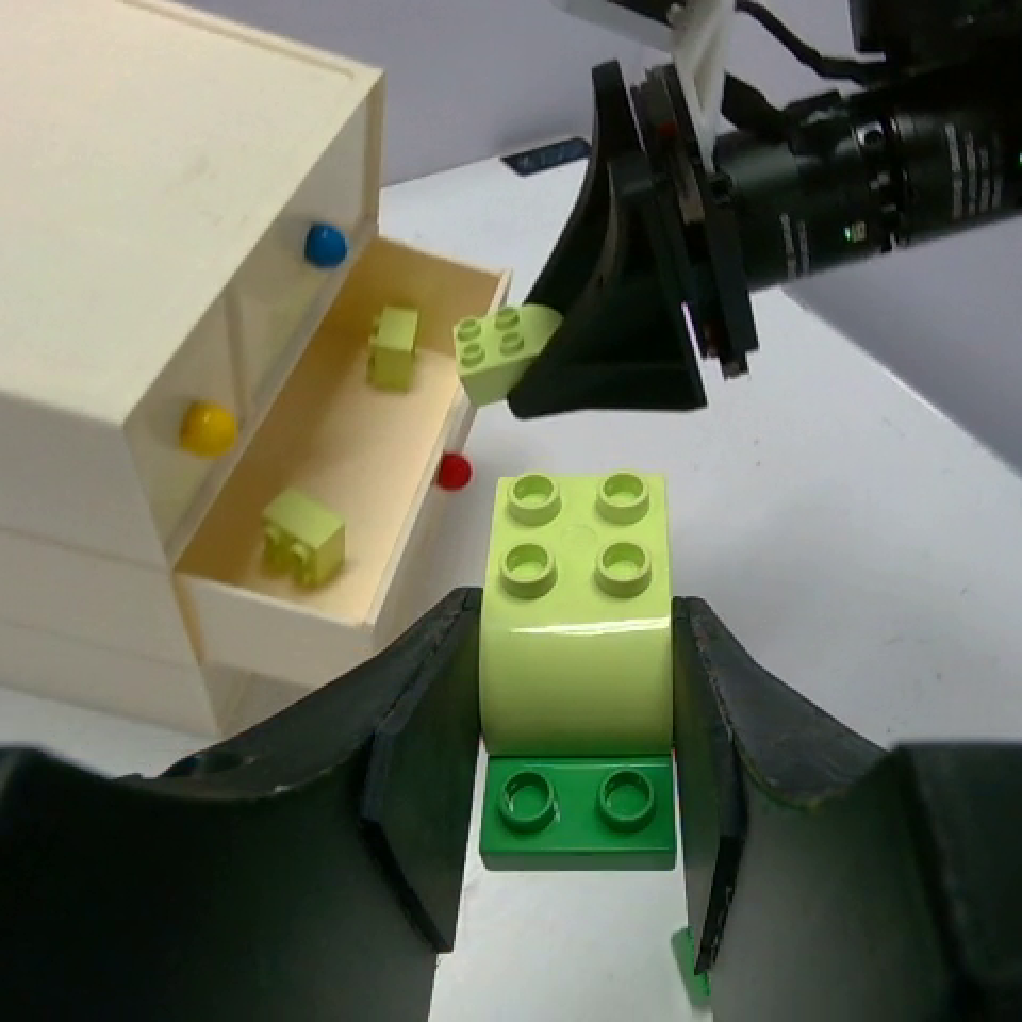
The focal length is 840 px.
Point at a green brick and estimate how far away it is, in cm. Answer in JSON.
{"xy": [578, 812], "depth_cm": 13.3}
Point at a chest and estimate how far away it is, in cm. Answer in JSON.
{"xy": [73, 256], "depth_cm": 26.8}
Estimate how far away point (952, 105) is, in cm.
26.3
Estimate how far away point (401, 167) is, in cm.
71.6
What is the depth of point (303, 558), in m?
0.37
